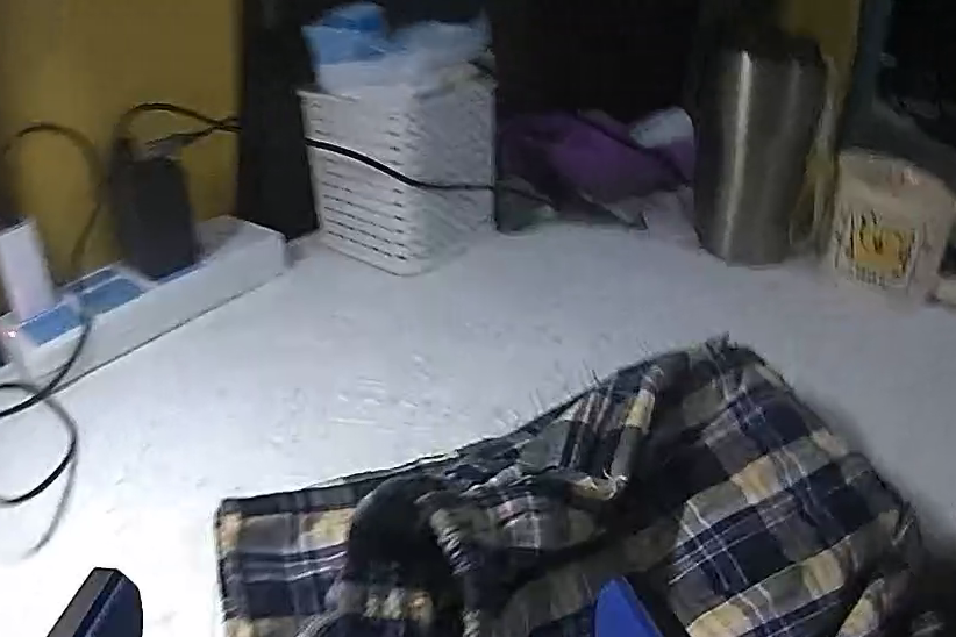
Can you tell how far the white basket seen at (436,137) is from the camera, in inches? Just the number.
15.8

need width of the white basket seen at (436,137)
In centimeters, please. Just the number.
11.8

